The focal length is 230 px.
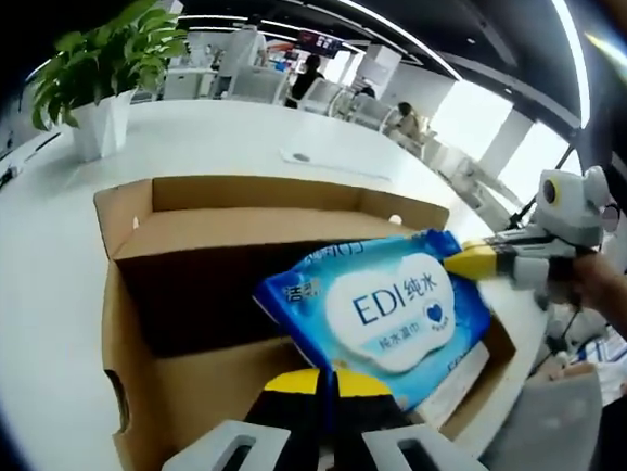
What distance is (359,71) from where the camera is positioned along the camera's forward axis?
2711 millimetres

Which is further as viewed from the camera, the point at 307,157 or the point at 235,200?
the point at 307,157

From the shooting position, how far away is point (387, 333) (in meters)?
0.121

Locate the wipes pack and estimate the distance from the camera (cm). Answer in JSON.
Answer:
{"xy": [382, 309], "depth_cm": 12.9}

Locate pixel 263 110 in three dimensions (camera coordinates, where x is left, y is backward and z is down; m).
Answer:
(0.196, -0.771, -0.482)

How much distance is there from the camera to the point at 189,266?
4.82 inches

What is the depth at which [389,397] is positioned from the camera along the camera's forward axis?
0.230 ft

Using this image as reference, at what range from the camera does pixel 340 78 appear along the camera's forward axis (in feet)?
16.077

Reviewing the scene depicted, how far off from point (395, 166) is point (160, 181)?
0.692m

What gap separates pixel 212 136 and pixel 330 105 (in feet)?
7.650

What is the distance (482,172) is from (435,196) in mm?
4063

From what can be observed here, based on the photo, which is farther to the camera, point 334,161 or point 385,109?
point 385,109

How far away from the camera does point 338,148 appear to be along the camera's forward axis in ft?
2.115

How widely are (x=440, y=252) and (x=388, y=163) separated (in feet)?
2.002

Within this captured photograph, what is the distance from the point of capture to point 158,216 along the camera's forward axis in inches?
7.81

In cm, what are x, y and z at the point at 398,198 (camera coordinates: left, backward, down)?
(-11.6, -29.8, -5.3)

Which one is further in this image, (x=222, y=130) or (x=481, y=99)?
(x=481, y=99)

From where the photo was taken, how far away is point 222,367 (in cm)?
14.8
